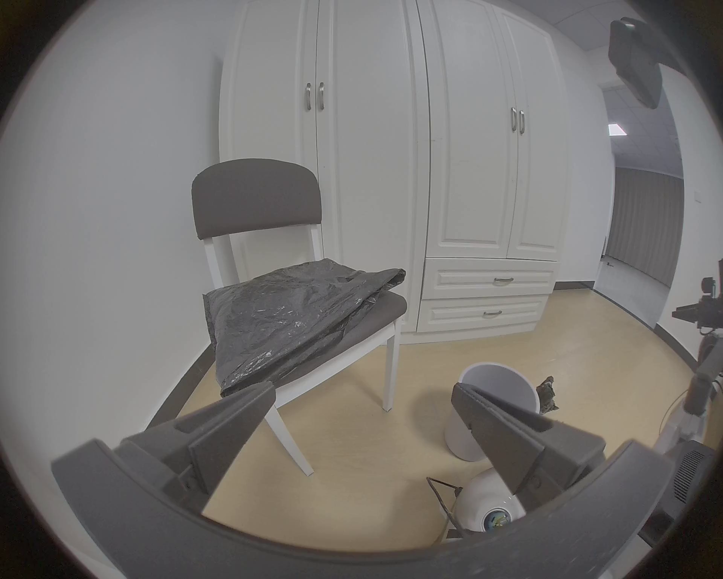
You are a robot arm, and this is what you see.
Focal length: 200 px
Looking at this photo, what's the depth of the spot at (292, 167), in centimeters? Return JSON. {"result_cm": 52.2}
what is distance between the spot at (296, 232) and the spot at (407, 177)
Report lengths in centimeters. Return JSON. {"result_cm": 45.1}
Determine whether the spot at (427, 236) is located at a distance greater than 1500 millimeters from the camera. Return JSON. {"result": false}
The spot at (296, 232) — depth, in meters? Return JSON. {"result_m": 0.694}
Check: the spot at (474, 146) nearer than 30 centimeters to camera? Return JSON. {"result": false}
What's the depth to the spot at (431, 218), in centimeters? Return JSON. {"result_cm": 68.7}
